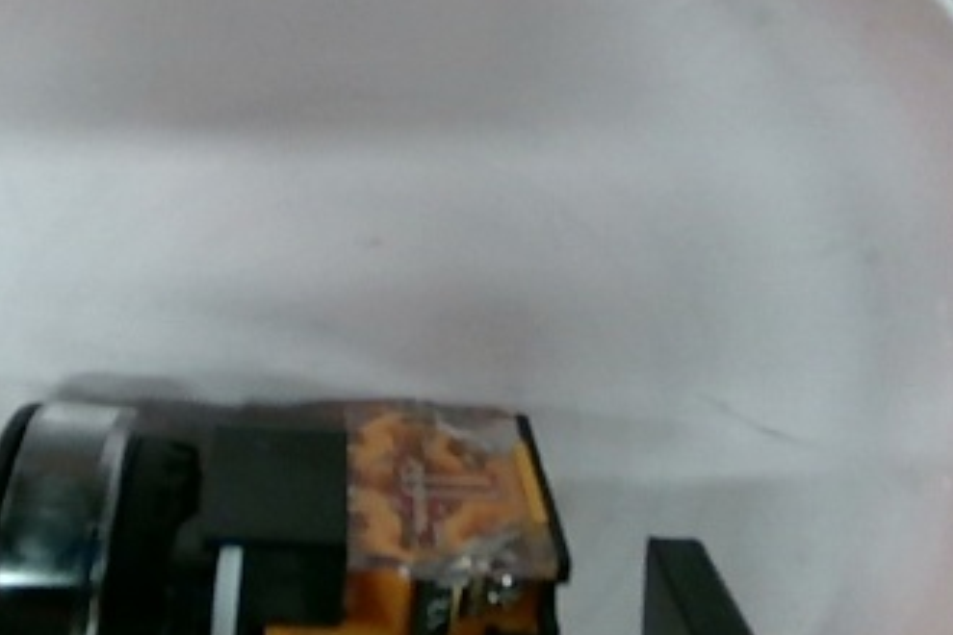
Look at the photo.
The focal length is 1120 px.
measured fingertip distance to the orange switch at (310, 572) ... 46 mm.
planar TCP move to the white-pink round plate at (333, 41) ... 3 mm to the right, then 76 mm up.
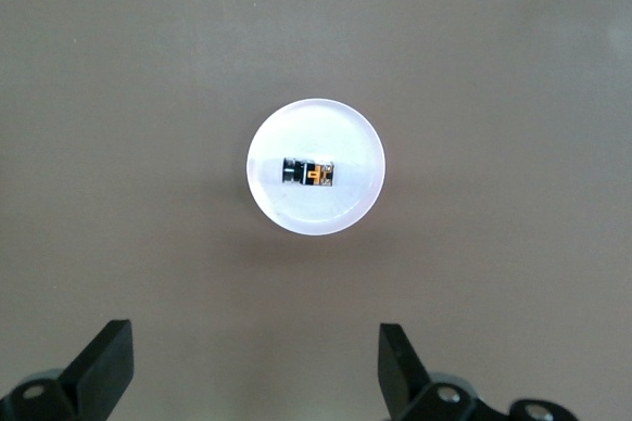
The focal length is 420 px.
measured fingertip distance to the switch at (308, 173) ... 416 mm.
